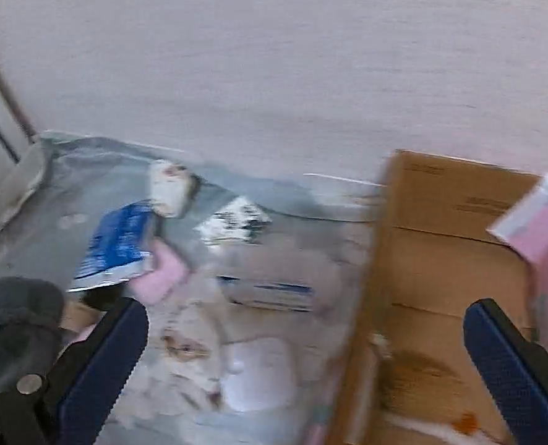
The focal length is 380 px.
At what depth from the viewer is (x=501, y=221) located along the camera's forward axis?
0.910 ft

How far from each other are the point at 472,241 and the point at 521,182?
0.091 meters

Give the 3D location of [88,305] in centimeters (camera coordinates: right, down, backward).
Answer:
(-17.2, 7.9, -31.9)

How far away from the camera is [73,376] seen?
0.071 metres

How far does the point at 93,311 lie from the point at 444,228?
13.06 inches

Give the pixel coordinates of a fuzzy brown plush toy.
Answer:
(419,374)

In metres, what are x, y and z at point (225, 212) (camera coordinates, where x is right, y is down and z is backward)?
(-0.047, -0.009, -0.365)

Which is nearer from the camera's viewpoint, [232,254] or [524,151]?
[524,151]

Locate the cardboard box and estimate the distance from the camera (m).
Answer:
(445,267), 0.317 m

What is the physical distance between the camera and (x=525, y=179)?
0.242 metres

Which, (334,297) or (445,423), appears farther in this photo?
(334,297)

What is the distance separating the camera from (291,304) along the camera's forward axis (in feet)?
1.056

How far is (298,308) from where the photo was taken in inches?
12.56

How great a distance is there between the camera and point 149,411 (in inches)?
10.96

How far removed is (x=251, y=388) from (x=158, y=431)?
0.088 m

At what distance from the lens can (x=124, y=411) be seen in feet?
0.914

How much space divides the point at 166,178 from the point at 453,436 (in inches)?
14.17

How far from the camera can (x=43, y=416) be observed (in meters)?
0.060
